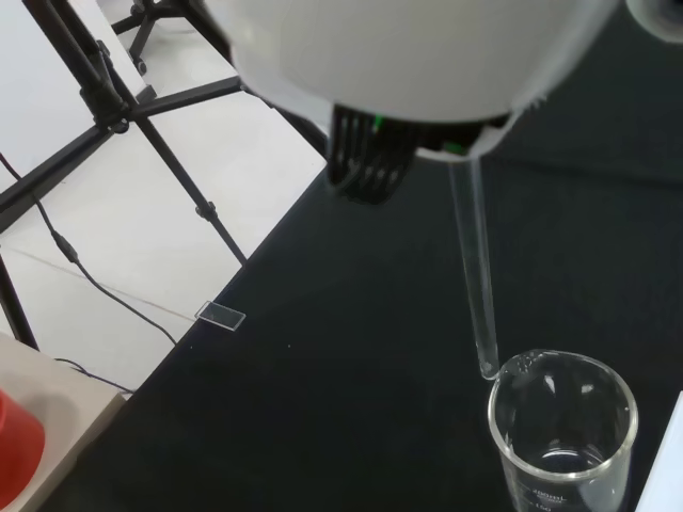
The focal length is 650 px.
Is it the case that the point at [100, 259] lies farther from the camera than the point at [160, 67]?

No.

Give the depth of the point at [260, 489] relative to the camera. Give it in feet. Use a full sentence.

The distance from the camera to the point at [260, 489] is 1.4 ft.

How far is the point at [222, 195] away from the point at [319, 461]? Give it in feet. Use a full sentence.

Measured point to point, the point at [222, 195] and the point at [319, 461] are 5.1 ft apart.

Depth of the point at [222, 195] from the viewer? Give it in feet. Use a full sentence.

The point at [222, 195] has a depth from the camera of 6.3 ft.

